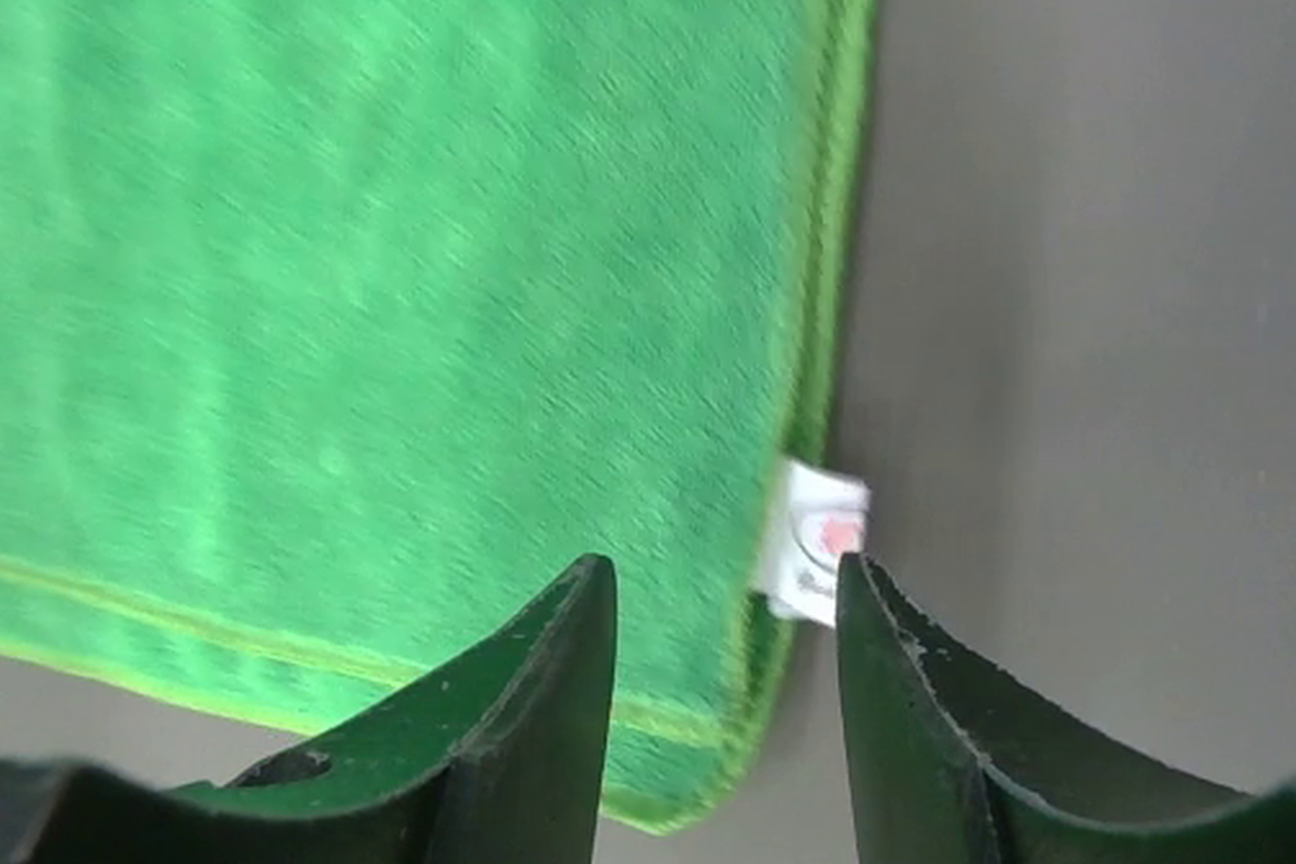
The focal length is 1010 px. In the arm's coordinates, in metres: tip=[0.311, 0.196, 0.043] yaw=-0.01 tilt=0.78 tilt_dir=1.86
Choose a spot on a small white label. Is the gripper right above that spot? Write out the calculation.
Small white label: pixel (816, 513)
Spot straight below the gripper: (767, 538)
Gap right in the picture ~ 0.009 m
Gap up in the picture ~ 0.005 m
Picture right, in the arm's axes = (cos(yaw), sin(yaw)) = (cos(-0.01), sin(-0.01)) = (1.000, -0.010)
Picture up, in the arm's axes = (-sin(yaw), cos(yaw)) = (0.010, 1.000)
Move = gap right * picture right + gap up * picture up = 0.009 * (1.000, -0.010) + 0.005 * (0.010, 1.000) = (0.009, 0.005) m
New position = tip + move = (0.311, 0.196) + (0.009, 0.005) = (0.320, 0.201) m
Length of the move = sqrt(0.009**2 + 0.005**2) = 0.010 m
Lined up (within 0.02 m)? 0.010 < 0.02, so yes
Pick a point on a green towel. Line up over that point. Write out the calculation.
Green towel: pixel (394, 158)
Spot straight below the gripper: (767, 538)
Gap right in the picture ~ -0.068 m
Gap up in the picture ~ 0.064 m
Picture right, in the arm's axes = (cos(yaw), sin(yaw)) = (cos(-0.01), sin(-0.01)) = (1.000, -0.010)
Picture up, in the arm's axes = (-sin(yaw), cos(yaw)) = (0.010, 1.000)
Move = gap right * picture right + gap up * picture up = -0.068 * (1.000, -0.010) + 0.064 * (0.010, 1.000) = (-0.067, 0.065) m
New position = tip + move = (0.311, 0.196) + (-0.067, 0.065) = (0.244, 0.261) m
Length of the move = sqrt((-0.067)**2 + 0.065**2) = 0.093 m
Lined up already (within 0.02 m)? 0.093 >= 0.02, so no
